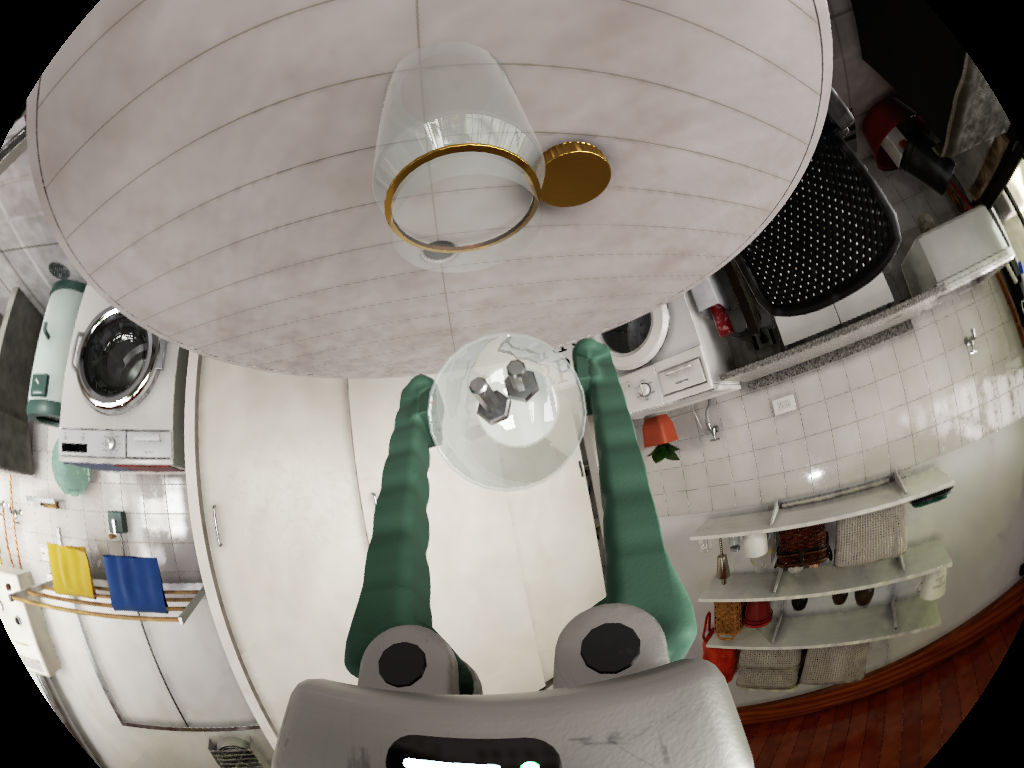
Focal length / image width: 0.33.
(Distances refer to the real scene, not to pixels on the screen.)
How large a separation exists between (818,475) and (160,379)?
113.52 inches

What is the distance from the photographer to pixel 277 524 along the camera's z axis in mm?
950

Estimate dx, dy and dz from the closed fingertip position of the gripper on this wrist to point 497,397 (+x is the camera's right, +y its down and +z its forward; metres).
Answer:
(-0.005, 0.010, 0.023)

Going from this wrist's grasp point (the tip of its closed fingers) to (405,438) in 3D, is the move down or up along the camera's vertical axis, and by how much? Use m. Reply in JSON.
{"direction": "down", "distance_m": 0.023}

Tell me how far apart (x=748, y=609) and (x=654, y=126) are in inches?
76.84

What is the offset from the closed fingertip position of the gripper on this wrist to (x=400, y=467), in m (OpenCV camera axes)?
(-0.033, 0.030, -0.069)

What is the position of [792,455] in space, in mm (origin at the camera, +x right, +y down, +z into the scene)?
(1412, 360, 1273)

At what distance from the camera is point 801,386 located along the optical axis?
125.1 cm

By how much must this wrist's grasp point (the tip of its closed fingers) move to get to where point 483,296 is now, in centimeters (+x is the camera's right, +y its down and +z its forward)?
(-3.8, -12.3, 29.9)

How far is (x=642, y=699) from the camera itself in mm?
23

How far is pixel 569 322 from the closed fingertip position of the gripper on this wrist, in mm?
481

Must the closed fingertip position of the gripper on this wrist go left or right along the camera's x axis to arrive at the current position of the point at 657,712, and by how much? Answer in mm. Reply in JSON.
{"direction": "right", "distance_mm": 18}

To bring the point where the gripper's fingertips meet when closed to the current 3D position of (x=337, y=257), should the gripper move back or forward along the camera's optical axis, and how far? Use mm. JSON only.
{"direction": "forward", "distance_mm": 139}

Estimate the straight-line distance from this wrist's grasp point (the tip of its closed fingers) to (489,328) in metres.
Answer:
0.427

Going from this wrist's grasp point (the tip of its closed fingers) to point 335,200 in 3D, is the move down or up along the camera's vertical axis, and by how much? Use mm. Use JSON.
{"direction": "up", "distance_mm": 157}

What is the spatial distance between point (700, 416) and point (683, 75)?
1854 mm

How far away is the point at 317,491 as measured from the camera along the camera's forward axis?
1.087 metres

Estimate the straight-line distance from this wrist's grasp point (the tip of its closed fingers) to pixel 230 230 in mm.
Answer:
299

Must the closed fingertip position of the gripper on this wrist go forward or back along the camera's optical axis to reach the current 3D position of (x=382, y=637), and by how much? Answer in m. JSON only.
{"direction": "back", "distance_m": 0.126}

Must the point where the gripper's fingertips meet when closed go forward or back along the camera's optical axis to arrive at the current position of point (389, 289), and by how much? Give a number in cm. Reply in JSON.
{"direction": "forward", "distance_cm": 22.7}
